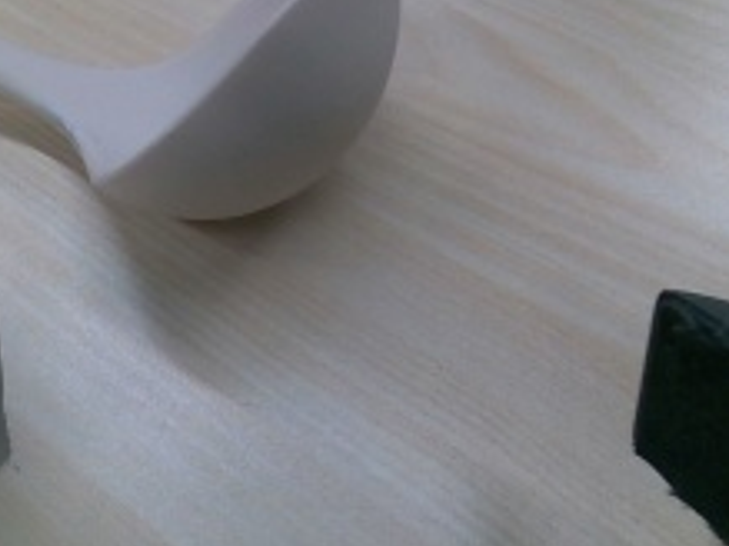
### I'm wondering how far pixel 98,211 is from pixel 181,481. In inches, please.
2.6 inches

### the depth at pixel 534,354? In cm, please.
15.2 centimetres

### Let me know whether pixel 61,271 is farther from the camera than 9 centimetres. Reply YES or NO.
YES

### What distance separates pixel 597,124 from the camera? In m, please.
0.189 metres

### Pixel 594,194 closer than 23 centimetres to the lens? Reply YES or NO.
YES

